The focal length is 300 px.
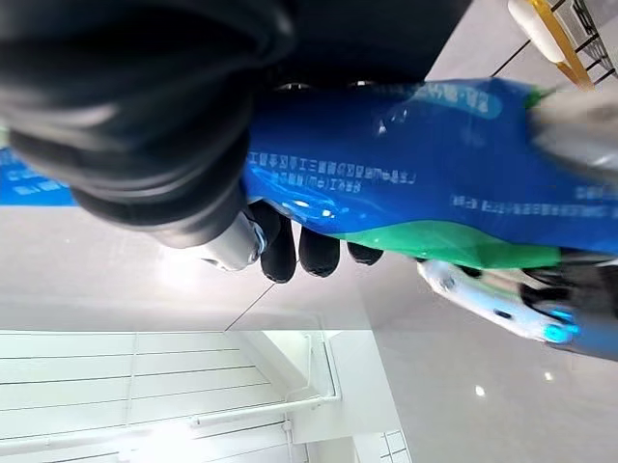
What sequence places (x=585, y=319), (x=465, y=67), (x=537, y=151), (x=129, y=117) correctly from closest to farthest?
(x=129, y=117)
(x=537, y=151)
(x=585, y=319)
(x=465, y=67)

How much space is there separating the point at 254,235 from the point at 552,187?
93 millimetres

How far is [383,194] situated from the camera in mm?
95

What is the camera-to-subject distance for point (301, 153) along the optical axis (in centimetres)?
9.2

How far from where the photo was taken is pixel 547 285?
107mm

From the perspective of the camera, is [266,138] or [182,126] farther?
[266,138]

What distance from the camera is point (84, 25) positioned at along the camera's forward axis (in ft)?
0.145

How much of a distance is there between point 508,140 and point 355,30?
5.4 centimetres

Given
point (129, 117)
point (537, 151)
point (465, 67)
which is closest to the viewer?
point (129, 117)

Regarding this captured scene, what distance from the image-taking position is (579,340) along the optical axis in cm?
10.9

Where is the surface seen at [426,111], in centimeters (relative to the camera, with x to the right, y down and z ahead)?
(3.8, -3.9, 8.9)

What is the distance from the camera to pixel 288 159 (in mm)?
93

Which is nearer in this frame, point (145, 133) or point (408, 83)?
point (145, 133)

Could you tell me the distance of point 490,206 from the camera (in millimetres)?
92

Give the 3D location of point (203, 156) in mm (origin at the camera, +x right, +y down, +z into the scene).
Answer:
(-20, -20, 67)

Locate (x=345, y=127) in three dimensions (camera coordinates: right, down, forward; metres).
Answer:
(0.015, -0.035, 0.090)

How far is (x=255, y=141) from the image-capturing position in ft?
0.292

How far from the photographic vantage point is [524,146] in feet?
0.287

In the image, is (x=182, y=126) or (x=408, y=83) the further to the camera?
(x=408, y=83)

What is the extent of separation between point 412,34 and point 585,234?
0.076 m

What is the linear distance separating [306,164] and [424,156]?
34 mm

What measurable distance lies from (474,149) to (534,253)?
0.129 feet

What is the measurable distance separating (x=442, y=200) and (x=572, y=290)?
0.065 m
